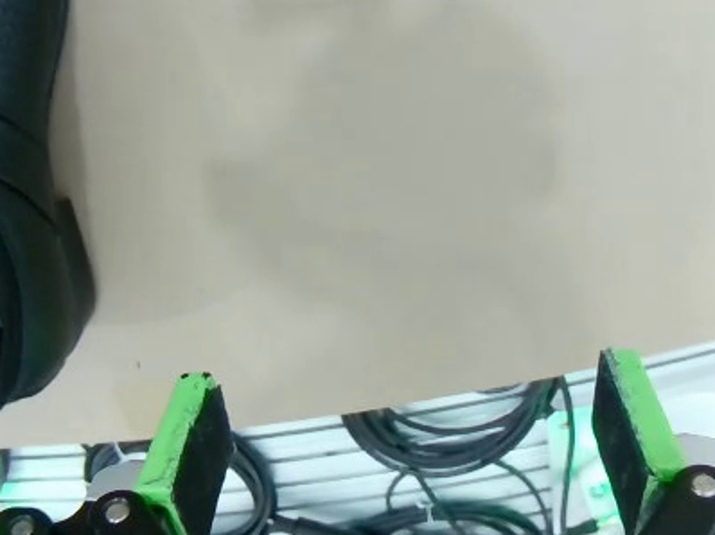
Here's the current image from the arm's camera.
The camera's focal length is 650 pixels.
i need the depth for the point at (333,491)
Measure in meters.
0.573 meters from the camera.
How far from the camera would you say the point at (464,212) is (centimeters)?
The point at (464,212) sits about 30.0 centimeters away.
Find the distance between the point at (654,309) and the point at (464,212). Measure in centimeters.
Best guess: 12.0 centimeters.
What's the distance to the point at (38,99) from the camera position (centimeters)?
It's 24.9 centimeters away.
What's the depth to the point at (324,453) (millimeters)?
Roughly 554 millimeters.
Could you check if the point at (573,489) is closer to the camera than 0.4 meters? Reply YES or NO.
NO
